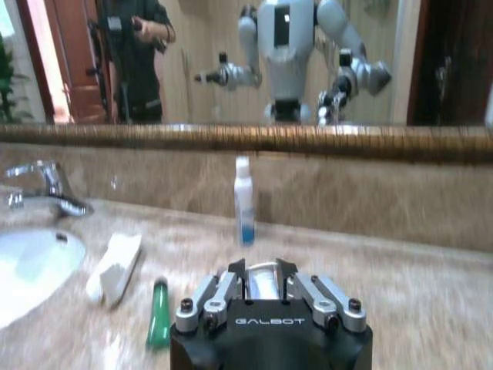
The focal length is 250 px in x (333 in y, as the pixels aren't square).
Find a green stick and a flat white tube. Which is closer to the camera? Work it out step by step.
Green stick: at (159, 312), depth ≈ 38.2 cm
Flat white tube: at (115, 266), depth ≈ 42.4 cm
Depths: 38.2 < 42.4
Closer to the camera: green stick
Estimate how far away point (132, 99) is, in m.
1.631
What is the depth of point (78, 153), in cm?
74.8
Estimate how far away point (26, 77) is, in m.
1.475
